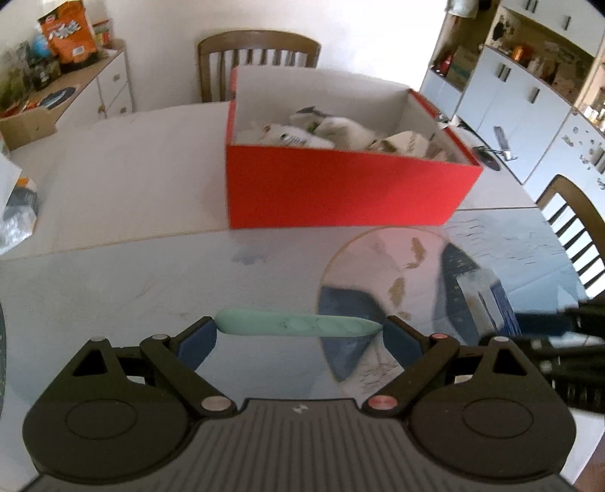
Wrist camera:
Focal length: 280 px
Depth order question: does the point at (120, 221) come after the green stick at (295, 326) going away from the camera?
yes
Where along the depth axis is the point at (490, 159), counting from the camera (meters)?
0.510 meters
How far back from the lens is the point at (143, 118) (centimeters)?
40.4 centimeters
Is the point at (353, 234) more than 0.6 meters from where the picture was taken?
no
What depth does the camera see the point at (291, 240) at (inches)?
11.7 inches
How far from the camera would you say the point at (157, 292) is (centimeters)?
23.9 centimeters
